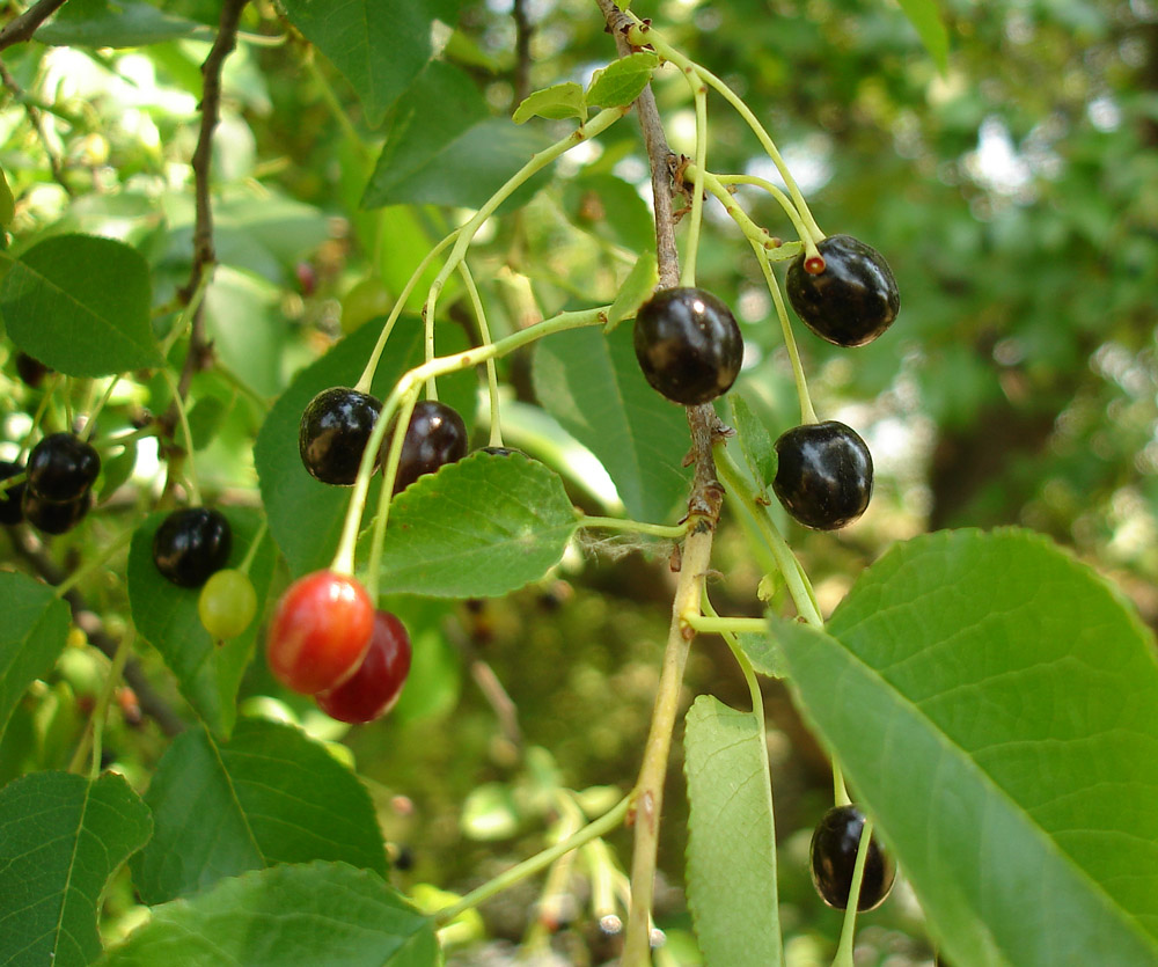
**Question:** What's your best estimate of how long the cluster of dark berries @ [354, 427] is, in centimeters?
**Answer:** 1.5 cm

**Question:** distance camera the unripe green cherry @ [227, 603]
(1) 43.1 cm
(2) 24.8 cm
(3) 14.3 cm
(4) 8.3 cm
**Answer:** 3

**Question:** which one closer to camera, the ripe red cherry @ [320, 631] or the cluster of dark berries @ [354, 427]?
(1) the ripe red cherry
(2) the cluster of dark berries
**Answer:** 1

